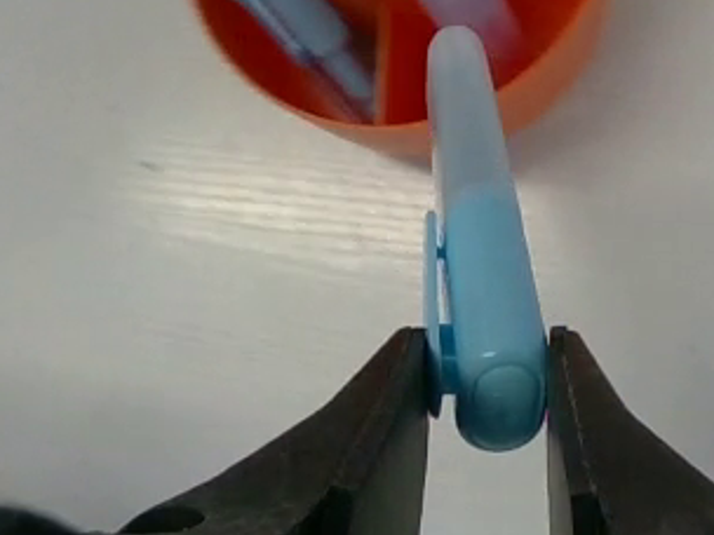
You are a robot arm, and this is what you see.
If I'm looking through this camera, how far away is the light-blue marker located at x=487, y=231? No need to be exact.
16 cm

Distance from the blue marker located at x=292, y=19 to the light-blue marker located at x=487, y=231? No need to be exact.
19 cm

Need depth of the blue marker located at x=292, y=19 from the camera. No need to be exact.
32 cm

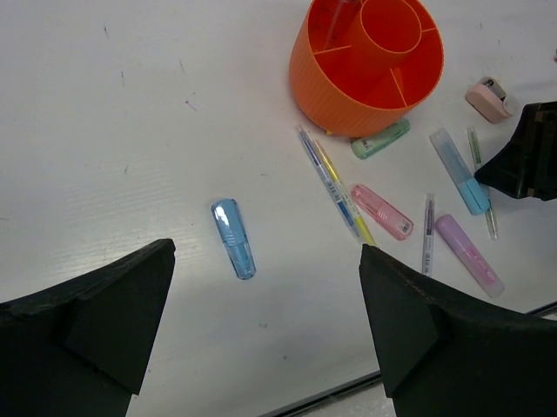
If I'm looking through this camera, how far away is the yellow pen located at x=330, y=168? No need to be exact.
39 cm

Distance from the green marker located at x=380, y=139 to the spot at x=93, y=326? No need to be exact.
38 cm

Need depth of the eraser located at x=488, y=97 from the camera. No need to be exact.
44 cm

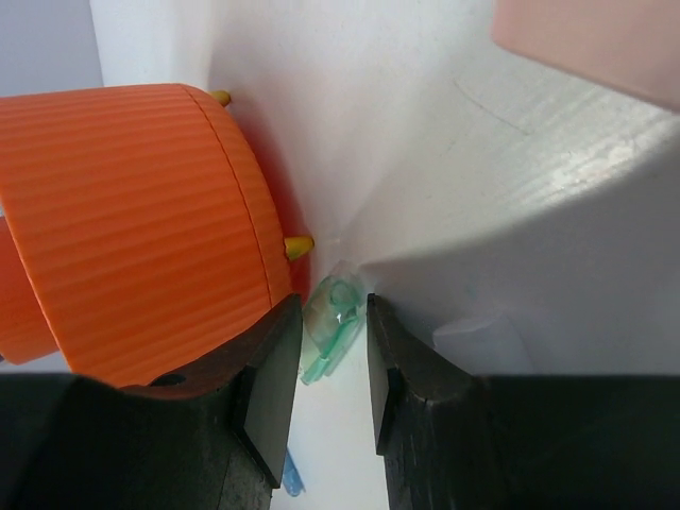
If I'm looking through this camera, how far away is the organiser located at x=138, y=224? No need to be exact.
14 cm

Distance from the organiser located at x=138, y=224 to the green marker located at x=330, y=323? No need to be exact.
8 cm

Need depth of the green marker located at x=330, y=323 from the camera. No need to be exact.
16 cm

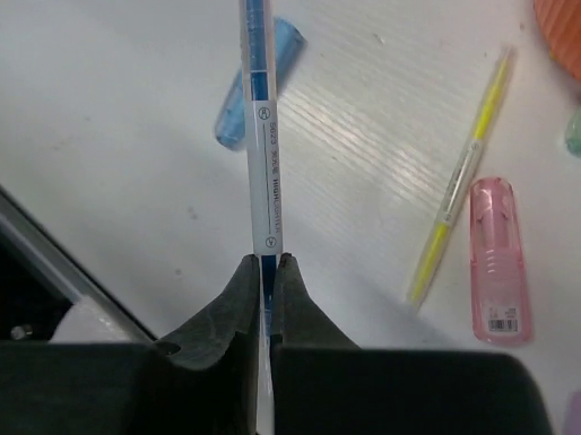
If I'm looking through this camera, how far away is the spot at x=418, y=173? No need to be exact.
25 cm

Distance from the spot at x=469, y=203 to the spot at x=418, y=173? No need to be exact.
3 cm

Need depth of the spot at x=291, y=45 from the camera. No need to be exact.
27 cm

